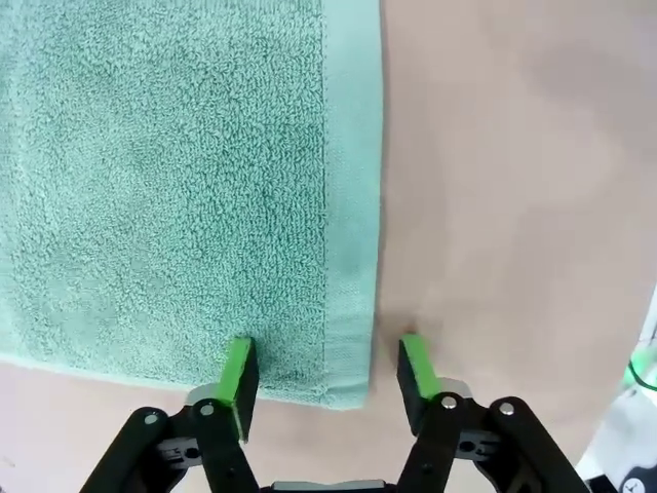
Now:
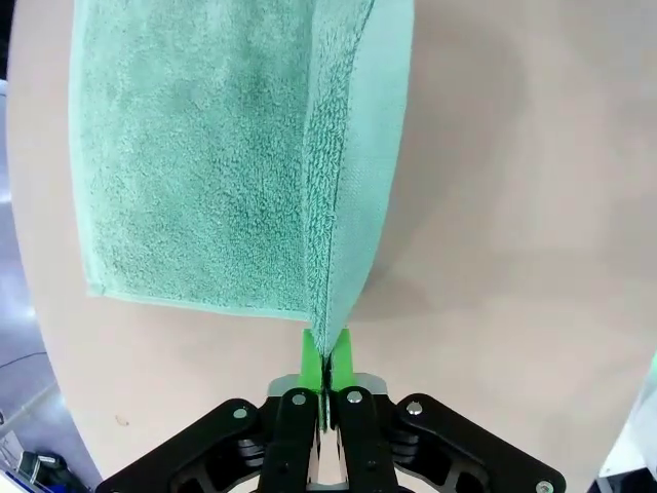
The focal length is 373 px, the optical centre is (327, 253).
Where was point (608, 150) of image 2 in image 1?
[535, 113]
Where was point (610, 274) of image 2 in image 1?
[542, 311]
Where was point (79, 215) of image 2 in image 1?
out of view
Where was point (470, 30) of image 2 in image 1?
out of view
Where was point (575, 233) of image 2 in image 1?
[478, 256]
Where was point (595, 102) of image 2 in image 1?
[509, 32]
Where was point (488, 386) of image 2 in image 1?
[362, 460]
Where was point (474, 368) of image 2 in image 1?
[336, 442]
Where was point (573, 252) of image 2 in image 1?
[476, 285]
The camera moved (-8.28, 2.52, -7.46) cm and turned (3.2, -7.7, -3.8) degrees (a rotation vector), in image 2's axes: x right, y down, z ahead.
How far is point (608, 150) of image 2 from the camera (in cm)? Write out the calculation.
Match in image 1: (535, 113)
Lens distortion: too large to triangulate
Depth by eye ≈ 18.1 cm
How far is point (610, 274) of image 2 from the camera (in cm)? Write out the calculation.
Match in image 1: (542, 311)
Lens distortion: too large to triangulate
Depth by eye ≈ 20.2 cm
